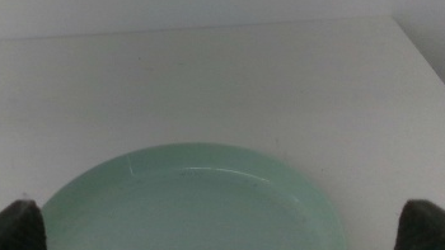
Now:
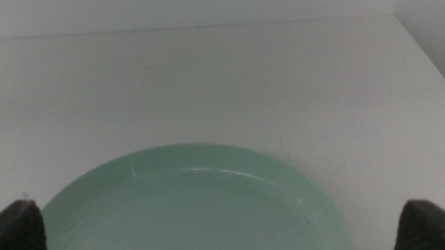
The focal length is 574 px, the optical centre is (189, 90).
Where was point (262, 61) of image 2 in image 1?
[260, 61]
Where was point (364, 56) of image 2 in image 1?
[361, 56]
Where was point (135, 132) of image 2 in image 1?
[133, 131]
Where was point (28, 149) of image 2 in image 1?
[26, 148]
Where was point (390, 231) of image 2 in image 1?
[388, 230]
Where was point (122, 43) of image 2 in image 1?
[120, 43]
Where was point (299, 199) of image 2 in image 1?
[297, 199]
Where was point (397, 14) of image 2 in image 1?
[394, 15]
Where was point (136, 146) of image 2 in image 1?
[134, 145]
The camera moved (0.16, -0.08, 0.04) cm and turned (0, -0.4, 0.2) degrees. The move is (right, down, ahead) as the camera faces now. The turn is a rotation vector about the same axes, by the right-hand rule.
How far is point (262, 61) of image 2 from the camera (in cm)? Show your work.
In image 1: (260, 61)
Lens distortion: small
Without the rotation = (260, 61) rotated by (0, 0.4, -0.2) degrees = (264, 61)
Shift in x = 264 - 262 = 2 px, too small to triangulate
Depth by eye: about 57.1 cm
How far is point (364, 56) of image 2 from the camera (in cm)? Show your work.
In image 1: (361, 56)
Lens distortion: small
Without the rotation = (361, 56) rotated by (0, 0.4, -0.2) degrees = (365, 55)
Shift in x = 365 - 364 = 1 px, too small to triangulate
Depth by eye: about 57.2 cm
